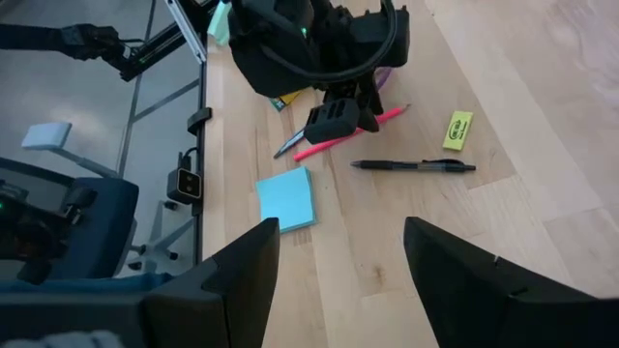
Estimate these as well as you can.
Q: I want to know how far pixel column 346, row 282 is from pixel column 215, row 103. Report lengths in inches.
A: 16
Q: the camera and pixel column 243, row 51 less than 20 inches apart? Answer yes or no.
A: Yes.
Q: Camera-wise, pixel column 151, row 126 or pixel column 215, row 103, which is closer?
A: pixel column 215, row 103
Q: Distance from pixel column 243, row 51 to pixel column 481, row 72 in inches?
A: 11
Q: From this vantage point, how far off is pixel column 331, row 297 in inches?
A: 14
